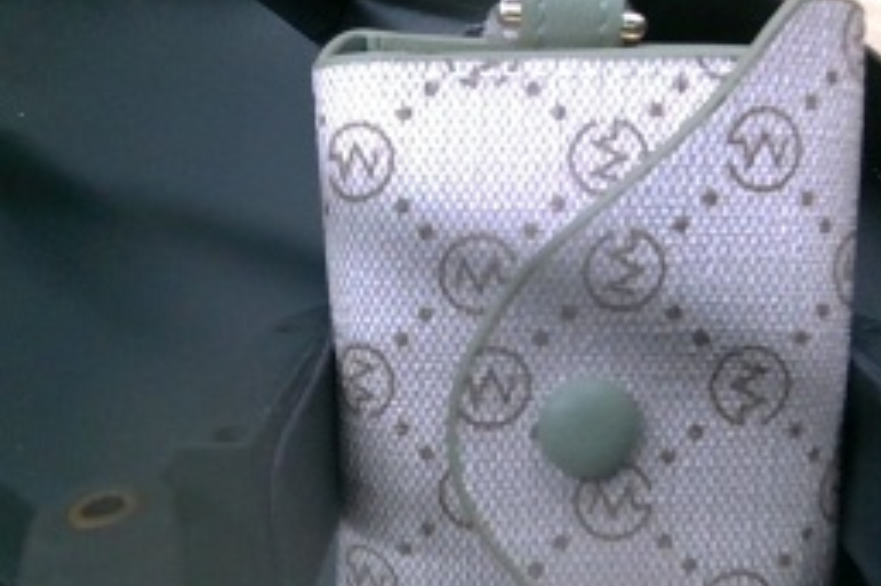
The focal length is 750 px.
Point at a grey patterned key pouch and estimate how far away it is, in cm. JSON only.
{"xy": [591, 186], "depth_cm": 7.5}
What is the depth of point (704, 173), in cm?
7.3
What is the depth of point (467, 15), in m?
0.141
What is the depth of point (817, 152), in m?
0.073
